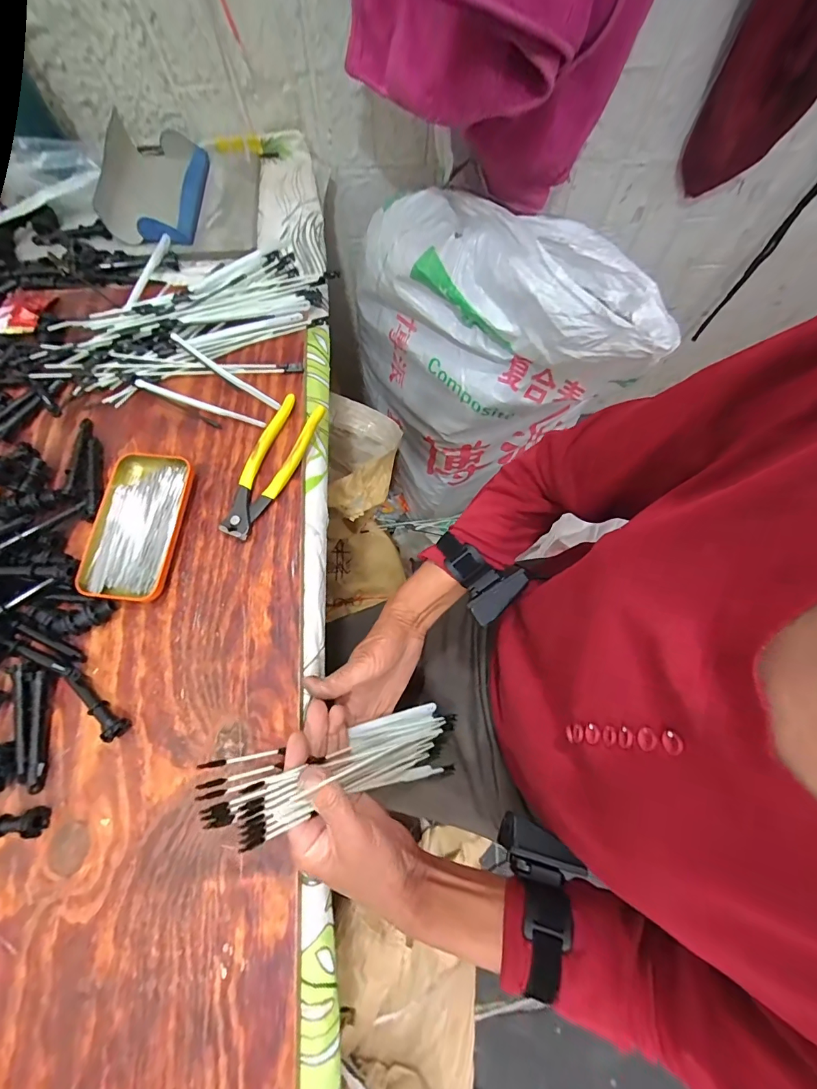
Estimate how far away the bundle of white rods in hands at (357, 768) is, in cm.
39.0
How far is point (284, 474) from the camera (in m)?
0.423
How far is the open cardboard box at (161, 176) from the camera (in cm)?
54.3
